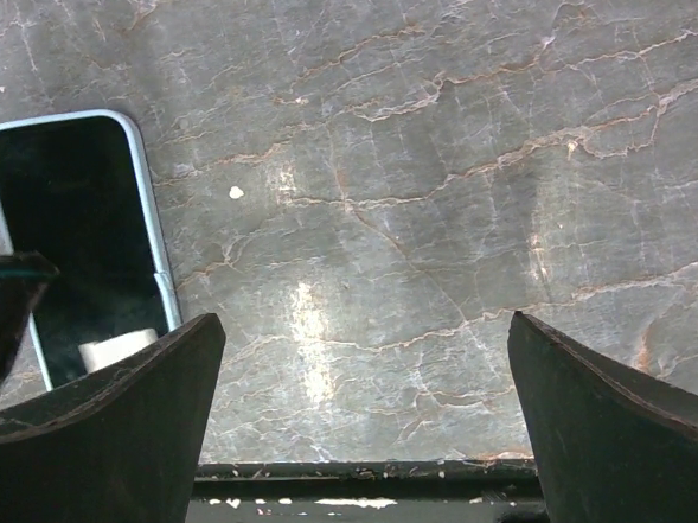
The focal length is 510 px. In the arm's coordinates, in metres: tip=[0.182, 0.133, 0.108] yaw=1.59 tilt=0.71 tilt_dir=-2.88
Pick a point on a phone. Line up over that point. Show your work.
Phone: pixel (78, 218)
Spot straight below the gripper: (407, 261)
Gap right in the image ≈ -0.169 m
Gap up in the image ≈ 0.019 m
Image right, in the arm's axes = (cos(yaw), sin(yaw)) = (cos(1.59), sin(1.59)) = (-0.019, 1.000)
Image up, in the arm's axes = (-sin(yaw), cos(yaw)) = (-1.000, -0.019)
Move = gap right × image right + gap up × image up = -0.169 × (-0.019, 1.000) + 0.019 × (-1.000, -0.019) = (-0.016, -0.169) m
Target = tip + move = (0.182, 0.133) + (-0.016, -0.169) = (0.166, -0.036) m
Length of the move = √((-0.016)² + (-0.169)²) = 0.170 m
Lined up already (within 0.02 m)? 0.170 ≥ 0.02, so no
